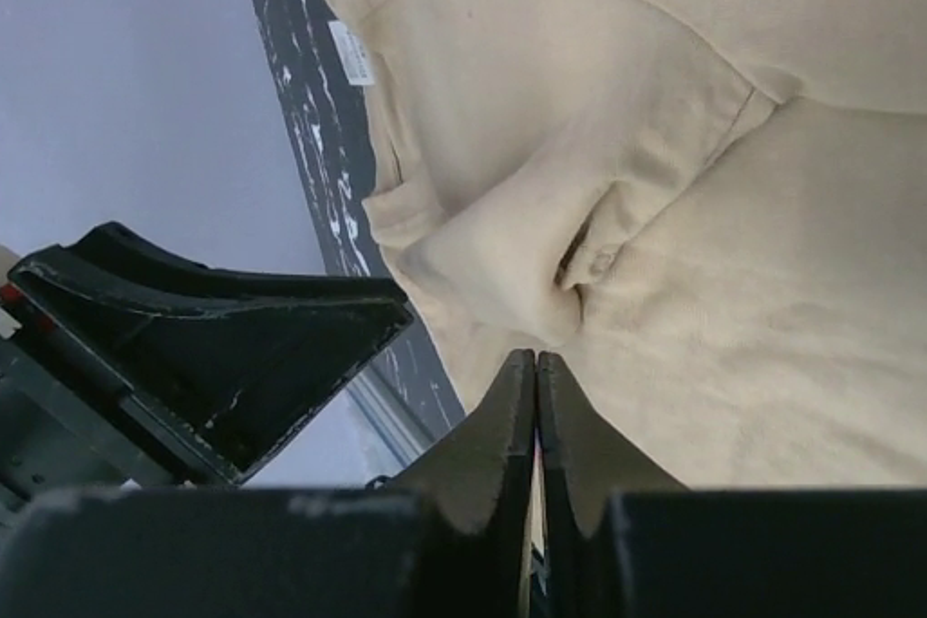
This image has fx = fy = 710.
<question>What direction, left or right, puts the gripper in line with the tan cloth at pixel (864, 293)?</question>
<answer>right</answer>
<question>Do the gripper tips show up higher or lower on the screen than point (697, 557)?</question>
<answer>higher</answer>
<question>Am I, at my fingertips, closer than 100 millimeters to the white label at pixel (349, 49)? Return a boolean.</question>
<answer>false</answer>
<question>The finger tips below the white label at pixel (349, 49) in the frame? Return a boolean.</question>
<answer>true</answer>
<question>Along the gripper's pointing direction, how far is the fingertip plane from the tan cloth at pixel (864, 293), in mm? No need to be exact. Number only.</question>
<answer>12</answer>
